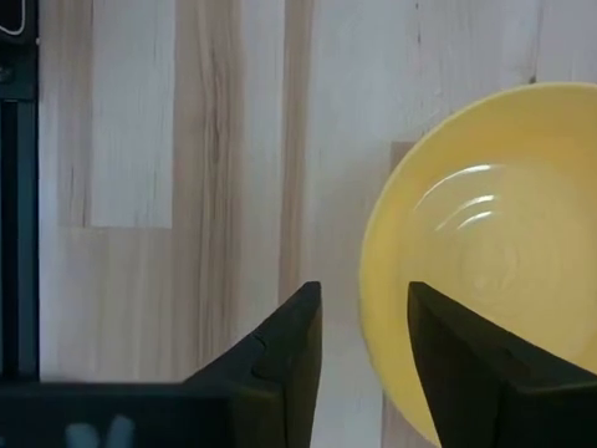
What is the depth value of the spot at (268,117), in inches? No need to be exact. Return JSON. Answer: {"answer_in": 6}
Find the distance between the spot at (362,196) and the spot at (10,193). [inches] No need to be exact. Return JSON. Answer: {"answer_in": 6}
need distance the spot at (371,255) to the spot at (488,158)
[inches] No need to be exact. Return JSON. Answer: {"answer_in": 3}
How much extra distance from the camera does the spot at (10,193) have compared with the spot at (371,255), in inches? No need to be exact. Return JSON. Answer: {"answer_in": 2}
Can you tell how far the spot at (488,158) is from the camera, in inches? No need to be exact. Return JSON. Answer: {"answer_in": 6}
